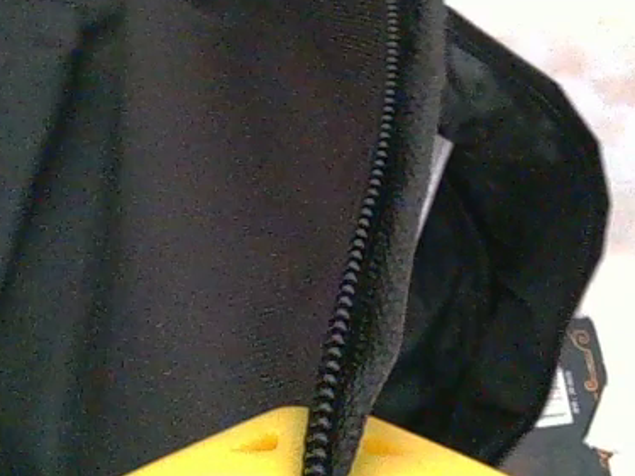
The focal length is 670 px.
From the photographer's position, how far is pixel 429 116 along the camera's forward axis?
94 millimetres

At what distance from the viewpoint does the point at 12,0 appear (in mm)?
297

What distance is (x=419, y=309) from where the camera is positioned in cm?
30.9

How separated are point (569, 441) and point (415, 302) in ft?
0.397

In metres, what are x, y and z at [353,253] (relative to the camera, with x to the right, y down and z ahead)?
(0.005, 0.002, 0.088)

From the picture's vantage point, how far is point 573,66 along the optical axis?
413 millimetres

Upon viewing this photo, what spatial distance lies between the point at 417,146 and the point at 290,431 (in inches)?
1.62

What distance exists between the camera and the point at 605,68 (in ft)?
1.362

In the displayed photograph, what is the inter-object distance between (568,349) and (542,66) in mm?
174

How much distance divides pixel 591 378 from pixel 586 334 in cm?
2.3

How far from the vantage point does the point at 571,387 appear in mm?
357

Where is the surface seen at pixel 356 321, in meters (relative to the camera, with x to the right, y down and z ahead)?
(0.005, 0.010, 0.084)

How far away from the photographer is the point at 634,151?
40.5 cm

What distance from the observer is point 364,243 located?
8.7cm

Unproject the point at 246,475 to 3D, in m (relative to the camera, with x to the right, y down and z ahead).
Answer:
(-0.008, 0.026, 0.074)

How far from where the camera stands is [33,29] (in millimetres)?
294
